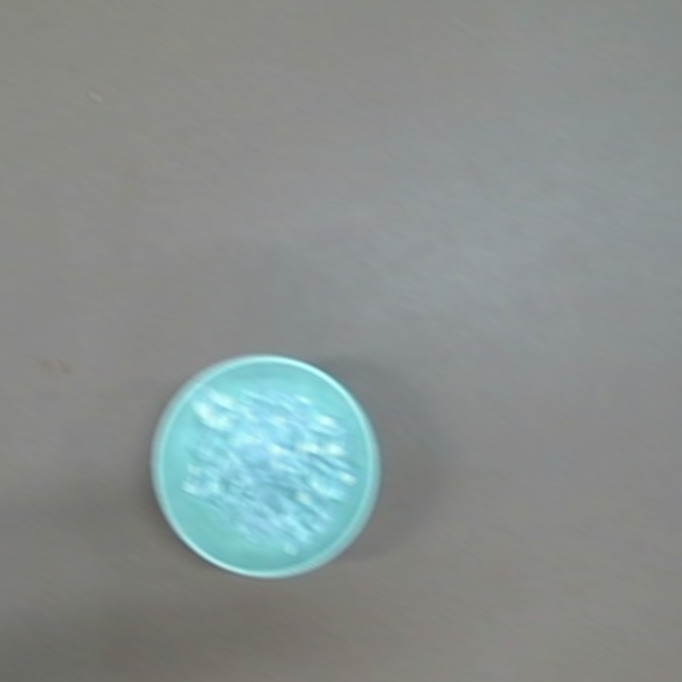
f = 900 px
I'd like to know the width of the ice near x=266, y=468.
Approximately 111 millimeters.

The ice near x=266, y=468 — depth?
Approximately 571 millimeters.

